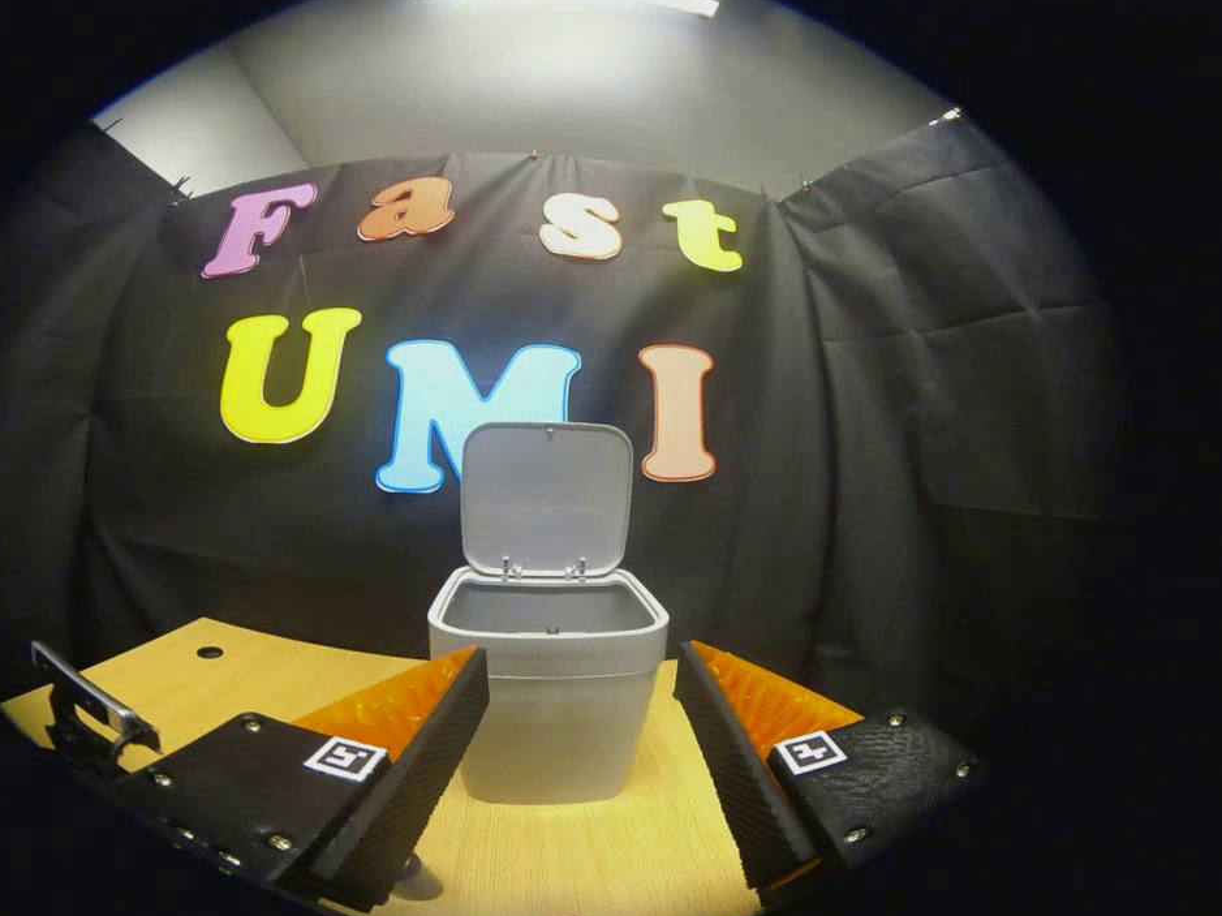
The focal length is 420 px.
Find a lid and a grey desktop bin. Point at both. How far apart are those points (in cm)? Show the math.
Lid: pixel (545, 471), depth ≈ 47.7 cm
Grey desktop bin: pixel (568, 623), depth ≈ 50.0 cm
Offset in the image plane ≈ 22.2 cm
Depth offset = 50.0 − 47.7 = 2.3 cm
Total distance = √(offset in the image plane² + depth offset²) = √(22.2² + 2.3²) = 22.3 cm
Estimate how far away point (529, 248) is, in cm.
74.5
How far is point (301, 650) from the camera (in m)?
0.534
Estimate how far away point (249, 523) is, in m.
0.591
